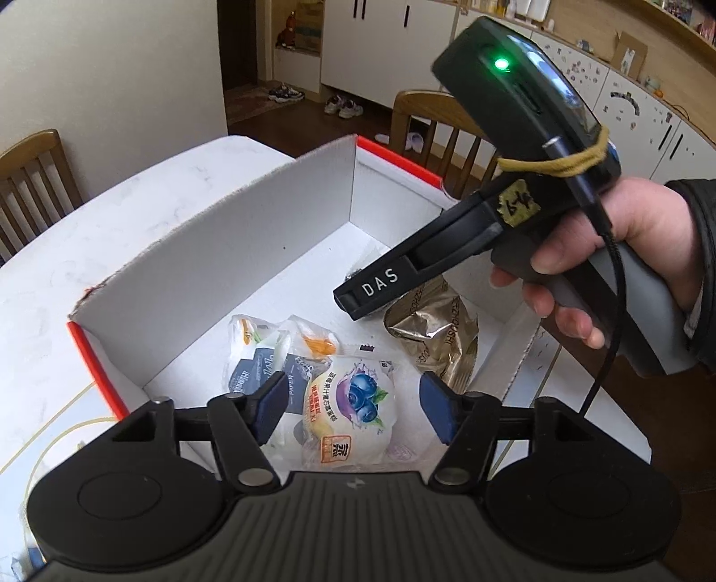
How far into the scene is the spot at (234,252), counting from the camera? 248 millimetres
Of the two, the spot at (184,417) and the spot at (203,217), which one is farther back? the spot at (203,217)
How distant is the spot at (184,417) from the spot at (84,250)? 377 millimetres
I need to know which of the spot at (594,250) and the spot at (616,132) is farther from the camera. the spot at (616,132)
Between the spot at (433,17) and the spot at (84,250), which is further from where the shot was taken? the spot at (433,17)
